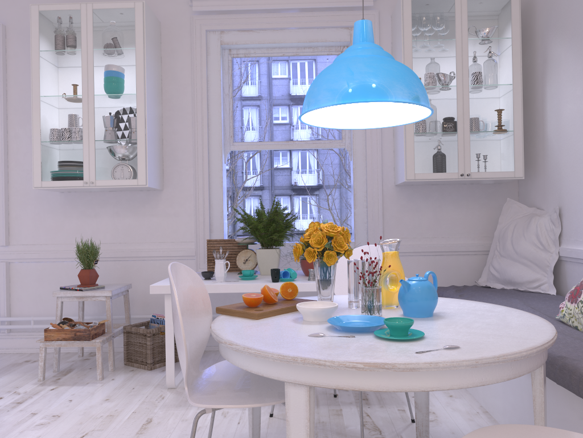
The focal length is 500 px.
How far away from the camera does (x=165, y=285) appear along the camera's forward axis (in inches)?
115

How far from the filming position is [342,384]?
126 cm

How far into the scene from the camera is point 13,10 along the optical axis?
398cm

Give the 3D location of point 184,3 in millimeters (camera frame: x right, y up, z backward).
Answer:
(-837, 1677, -3940)

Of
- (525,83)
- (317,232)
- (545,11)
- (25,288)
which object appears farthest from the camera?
(25,288)

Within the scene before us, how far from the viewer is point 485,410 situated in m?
2.55

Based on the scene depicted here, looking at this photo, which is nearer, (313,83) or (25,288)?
(313,83)

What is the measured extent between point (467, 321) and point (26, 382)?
276cm

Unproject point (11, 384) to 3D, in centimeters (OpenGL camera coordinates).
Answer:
(-173, -102, -313)

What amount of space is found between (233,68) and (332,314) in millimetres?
2861

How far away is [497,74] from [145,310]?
10.2ft

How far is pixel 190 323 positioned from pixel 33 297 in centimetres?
275

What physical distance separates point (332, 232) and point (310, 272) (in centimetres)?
110

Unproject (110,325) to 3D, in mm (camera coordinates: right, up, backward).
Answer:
(-1206, -708, -3367)

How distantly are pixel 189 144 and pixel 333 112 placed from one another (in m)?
1.84

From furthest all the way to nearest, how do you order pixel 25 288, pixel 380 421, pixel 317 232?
pixel 25 288, pixel 380 421, pixel 317 232

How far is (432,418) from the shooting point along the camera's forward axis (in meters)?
2.46

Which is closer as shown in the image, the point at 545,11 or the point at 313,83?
the point at 313,83

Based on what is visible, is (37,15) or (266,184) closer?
(37,15)

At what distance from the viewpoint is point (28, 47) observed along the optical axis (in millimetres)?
3972

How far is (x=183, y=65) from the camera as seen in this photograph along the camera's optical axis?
3941mm

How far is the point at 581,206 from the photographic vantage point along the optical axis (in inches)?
118

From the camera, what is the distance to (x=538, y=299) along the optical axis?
2996 mm
